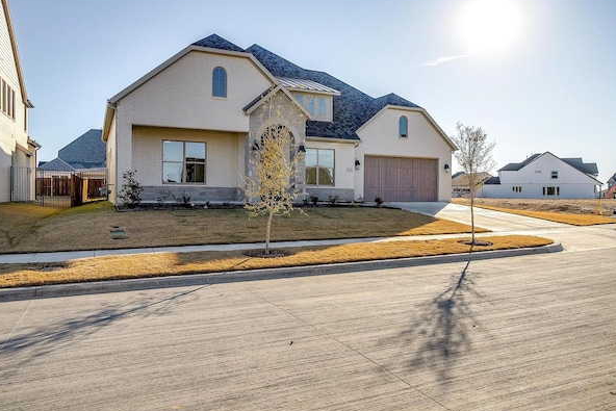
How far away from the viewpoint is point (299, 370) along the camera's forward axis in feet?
14.0

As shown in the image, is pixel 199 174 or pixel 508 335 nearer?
pixel 508 335

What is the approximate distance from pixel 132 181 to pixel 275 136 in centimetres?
1051

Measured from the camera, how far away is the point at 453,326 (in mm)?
5640

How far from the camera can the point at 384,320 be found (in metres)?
5.89

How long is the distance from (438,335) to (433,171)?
81.5 ft

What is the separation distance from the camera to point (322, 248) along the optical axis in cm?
1213

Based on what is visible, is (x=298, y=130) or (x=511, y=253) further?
(x=298, y=130)

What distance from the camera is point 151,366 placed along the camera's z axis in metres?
4.36

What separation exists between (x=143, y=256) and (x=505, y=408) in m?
8.70

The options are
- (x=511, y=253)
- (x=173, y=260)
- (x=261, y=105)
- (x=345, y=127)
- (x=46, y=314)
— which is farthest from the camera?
(x=345, y=127)

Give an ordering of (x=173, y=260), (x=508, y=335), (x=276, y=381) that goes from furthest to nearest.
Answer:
1. (x=173, y=260)
2. (x=508, y=335)
3. (x=276, y=381)

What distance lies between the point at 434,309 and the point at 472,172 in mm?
8886

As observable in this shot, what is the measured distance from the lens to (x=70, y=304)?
6889mm

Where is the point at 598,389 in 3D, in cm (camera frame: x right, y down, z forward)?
(257, 162, 388)

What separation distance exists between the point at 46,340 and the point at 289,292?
3736mm

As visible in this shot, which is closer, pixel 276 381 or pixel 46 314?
pixel 276 381

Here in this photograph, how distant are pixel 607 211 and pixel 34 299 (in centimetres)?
3171

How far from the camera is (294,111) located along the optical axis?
72.3 feet

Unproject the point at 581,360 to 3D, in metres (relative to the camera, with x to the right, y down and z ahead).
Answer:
(2.81, 1.59, 4.52)

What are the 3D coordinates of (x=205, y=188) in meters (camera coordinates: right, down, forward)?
(-4.99, -0.82, 21.54)

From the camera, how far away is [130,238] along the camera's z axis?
12866 mm

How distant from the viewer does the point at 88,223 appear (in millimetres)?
15105
